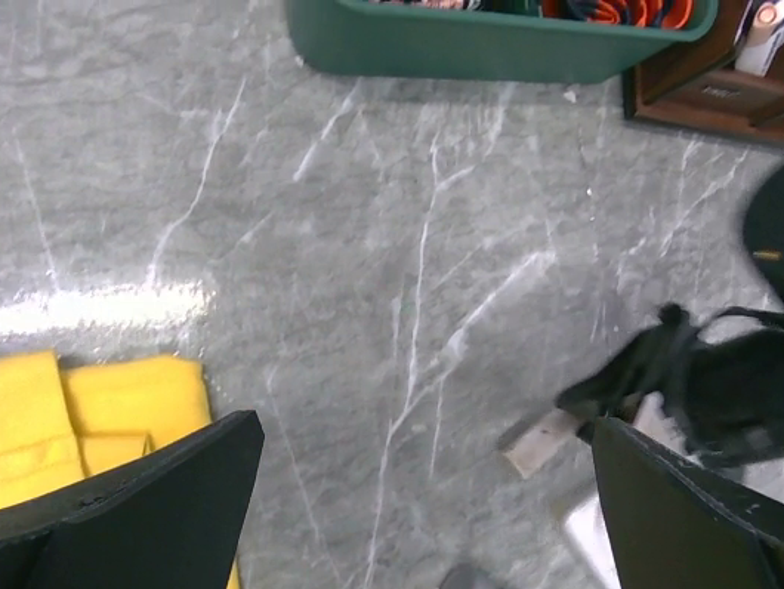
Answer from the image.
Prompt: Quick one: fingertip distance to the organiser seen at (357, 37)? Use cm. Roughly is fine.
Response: 22 cm

